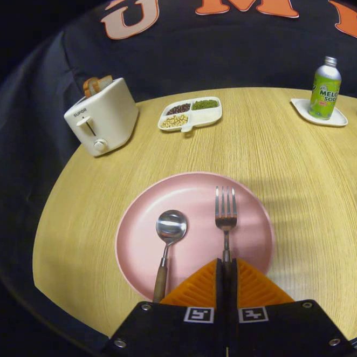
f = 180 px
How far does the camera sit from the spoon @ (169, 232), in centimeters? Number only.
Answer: 22.3
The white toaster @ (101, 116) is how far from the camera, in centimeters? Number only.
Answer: 34.0
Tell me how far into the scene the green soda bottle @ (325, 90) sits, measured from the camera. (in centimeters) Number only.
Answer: 22.7
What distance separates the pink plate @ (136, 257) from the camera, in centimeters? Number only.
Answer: 21.7
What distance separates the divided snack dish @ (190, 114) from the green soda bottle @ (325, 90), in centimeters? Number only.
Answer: 32.2
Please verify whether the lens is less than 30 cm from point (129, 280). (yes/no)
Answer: yes
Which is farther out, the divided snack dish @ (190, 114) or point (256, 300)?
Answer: divided snack dish @ (190, 114)
